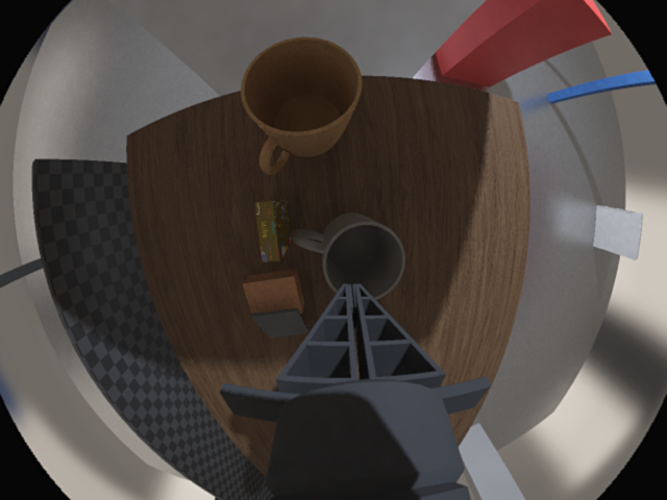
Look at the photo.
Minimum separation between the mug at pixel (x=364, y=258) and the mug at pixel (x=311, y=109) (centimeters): 7 centimetres
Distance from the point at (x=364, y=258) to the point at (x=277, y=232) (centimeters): 14 centimetres
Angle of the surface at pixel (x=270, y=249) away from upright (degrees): 90°
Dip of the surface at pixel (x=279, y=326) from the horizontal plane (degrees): 32°
